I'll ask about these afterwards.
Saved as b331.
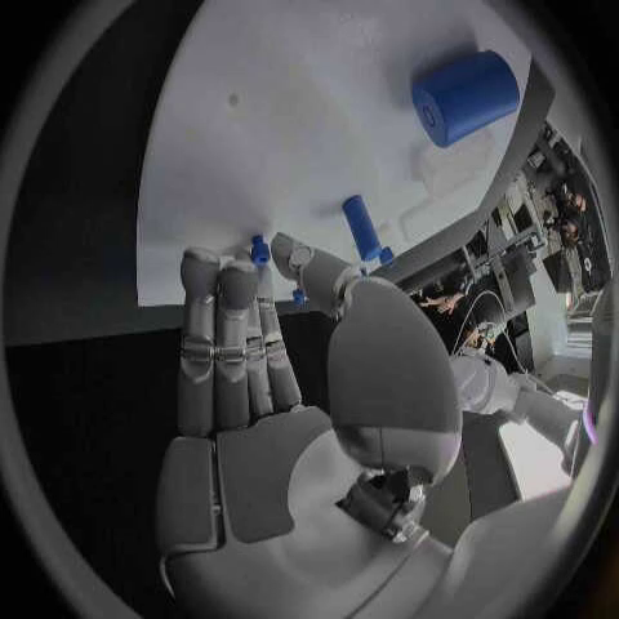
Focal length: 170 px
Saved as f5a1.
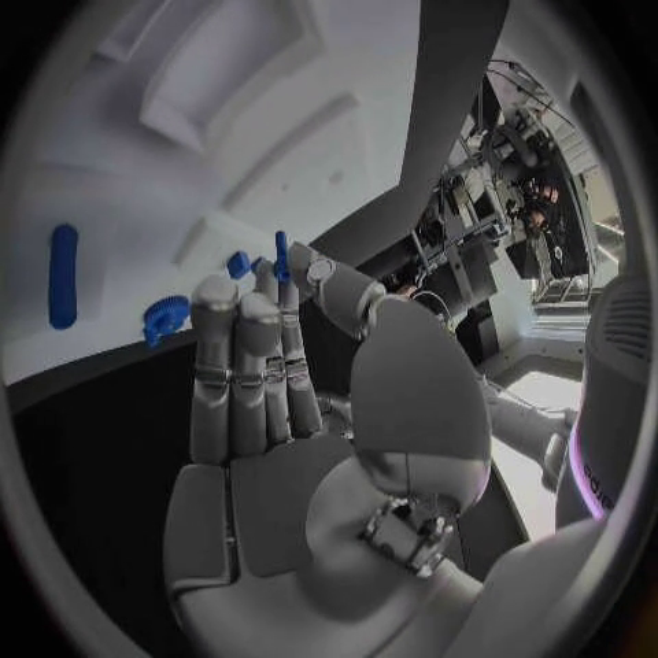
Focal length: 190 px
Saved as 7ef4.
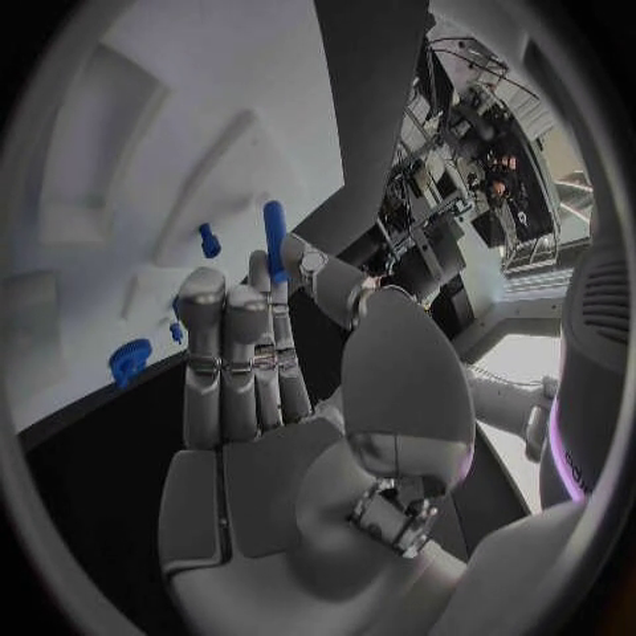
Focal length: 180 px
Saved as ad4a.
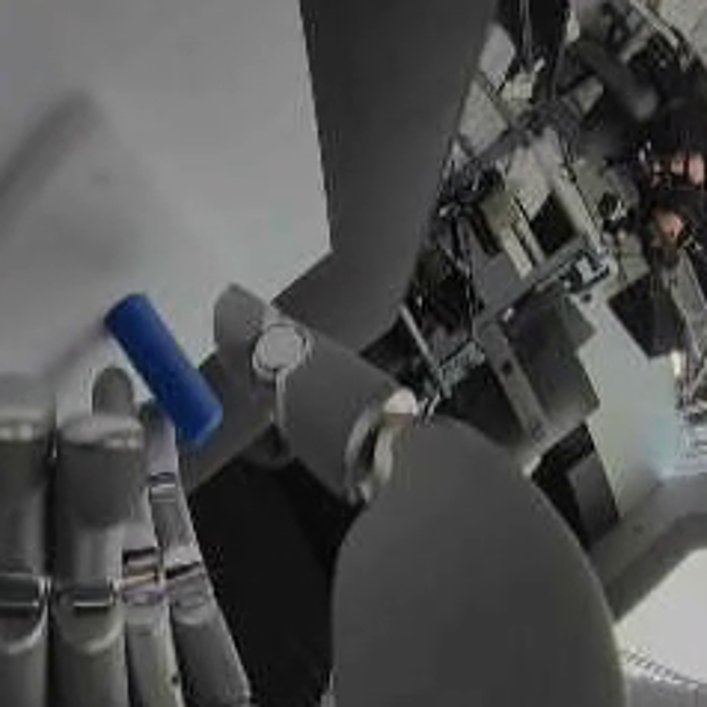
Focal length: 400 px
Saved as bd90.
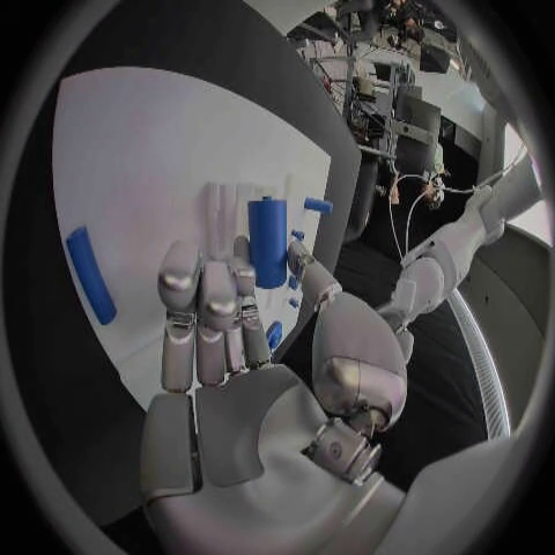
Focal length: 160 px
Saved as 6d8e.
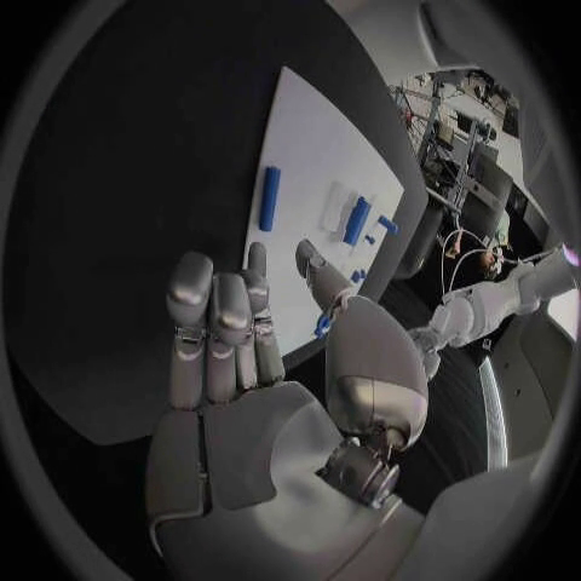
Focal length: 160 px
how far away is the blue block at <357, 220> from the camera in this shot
8.6in
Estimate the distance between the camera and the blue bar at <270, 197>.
5.7in
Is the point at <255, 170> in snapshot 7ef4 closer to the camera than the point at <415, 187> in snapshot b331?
yep
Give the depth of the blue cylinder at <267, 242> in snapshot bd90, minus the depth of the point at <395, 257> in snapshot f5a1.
-45.4in
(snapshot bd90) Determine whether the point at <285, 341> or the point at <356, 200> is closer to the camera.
the point at <285, 341>
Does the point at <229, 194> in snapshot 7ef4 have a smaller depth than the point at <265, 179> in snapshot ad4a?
yep
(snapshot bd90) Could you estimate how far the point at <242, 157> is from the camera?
4.8in
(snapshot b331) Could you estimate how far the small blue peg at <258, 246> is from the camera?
4.6in
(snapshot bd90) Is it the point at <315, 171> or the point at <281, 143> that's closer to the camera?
the point at <281, 143>
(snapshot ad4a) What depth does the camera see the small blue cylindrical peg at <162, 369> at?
4.4in
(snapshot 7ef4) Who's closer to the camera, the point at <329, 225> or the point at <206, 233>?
the point at <206, 233>
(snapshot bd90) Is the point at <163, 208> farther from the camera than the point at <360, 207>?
nope
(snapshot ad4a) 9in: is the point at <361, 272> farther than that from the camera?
yep
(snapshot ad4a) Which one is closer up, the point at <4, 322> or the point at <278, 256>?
the point at <4, 322>
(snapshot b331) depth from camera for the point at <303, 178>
4.0in
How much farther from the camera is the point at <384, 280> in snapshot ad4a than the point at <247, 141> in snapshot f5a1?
11.5in
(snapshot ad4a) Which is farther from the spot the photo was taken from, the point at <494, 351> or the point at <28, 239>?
the point at <494, 351>
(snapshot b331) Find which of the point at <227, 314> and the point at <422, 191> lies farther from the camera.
the point at <422, 191>
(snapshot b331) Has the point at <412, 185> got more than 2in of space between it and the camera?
yep
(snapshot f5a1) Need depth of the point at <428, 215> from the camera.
39.9in
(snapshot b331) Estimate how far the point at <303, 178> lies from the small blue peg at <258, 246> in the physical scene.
1.9in
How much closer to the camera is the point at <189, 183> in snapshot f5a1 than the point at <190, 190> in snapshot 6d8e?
1.3in
